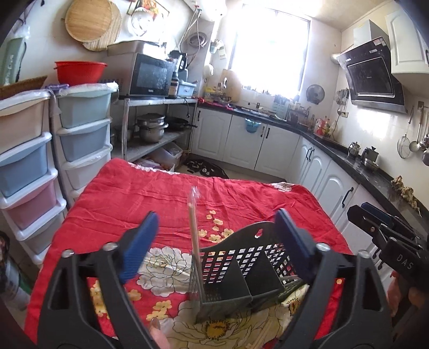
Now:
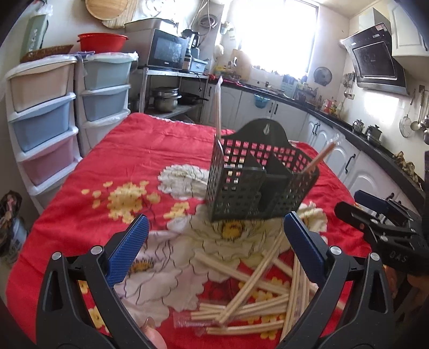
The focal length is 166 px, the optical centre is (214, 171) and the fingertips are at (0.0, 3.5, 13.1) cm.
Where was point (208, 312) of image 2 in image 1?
out of view
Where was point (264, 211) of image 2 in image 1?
[251, 307]
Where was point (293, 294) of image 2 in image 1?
out of view
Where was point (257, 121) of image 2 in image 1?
[249, 227]
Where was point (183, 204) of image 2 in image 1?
[165, 303]
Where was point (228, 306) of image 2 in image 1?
out of view
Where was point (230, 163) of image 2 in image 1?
[210, 277]
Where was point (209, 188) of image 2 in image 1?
[192, 284]
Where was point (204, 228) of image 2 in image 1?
[188, 330]
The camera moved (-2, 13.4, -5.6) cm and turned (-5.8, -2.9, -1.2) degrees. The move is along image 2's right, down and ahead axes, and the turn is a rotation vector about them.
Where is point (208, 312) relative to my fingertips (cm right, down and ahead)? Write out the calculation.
Same point in image 1: out of view, so can't triangulate
Depth by eye ≈ 13.1 cm
Right of the camera ≈ -0.6 cm
Down from the camera ≈ 15.3 cm
Offset = (right, down, depth) - fingertips = (-0.6, 15.3, 13.1) - (0.0, 3.5, 13.1) = (-0.6, 11.8, 0.0) cm
Between the fingers? no
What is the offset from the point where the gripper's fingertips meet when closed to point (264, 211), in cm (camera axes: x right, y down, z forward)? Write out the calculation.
Same point in image 1: (251, 307)
Lens distortion: too large to triangulate
Depth by eye ≈ 27.1 cm
Right of the camera ≈ 8.7 cm
Down from the camera ≈ 7.0 cm
Offset = (right, down, depth) - fingertips = (8.7, 7.0, 27.1) - (0.0, 3.5, 13.1) = (8.7, 3.5, 14.0) cm
Between the fingers? no
